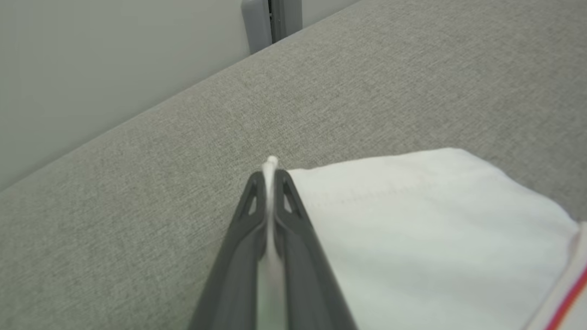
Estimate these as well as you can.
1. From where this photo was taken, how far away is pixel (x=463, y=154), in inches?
5.3
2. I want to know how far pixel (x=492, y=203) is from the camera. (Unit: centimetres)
11.5
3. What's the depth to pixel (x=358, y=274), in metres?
0.105
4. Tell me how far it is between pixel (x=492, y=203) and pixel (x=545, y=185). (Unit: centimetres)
3.4
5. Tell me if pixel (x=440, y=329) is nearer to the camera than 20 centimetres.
yes
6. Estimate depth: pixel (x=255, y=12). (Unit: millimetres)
460
